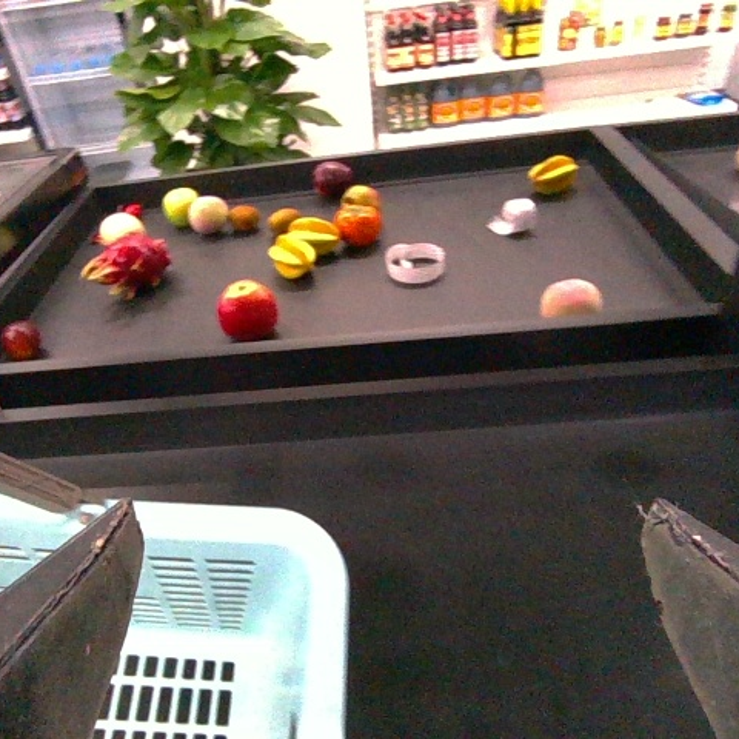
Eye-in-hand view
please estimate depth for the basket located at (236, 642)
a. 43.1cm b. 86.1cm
a
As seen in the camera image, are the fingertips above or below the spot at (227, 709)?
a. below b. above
b
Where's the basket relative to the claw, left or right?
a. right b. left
b
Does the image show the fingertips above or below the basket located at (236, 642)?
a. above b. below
a
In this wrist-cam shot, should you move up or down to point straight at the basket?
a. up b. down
b
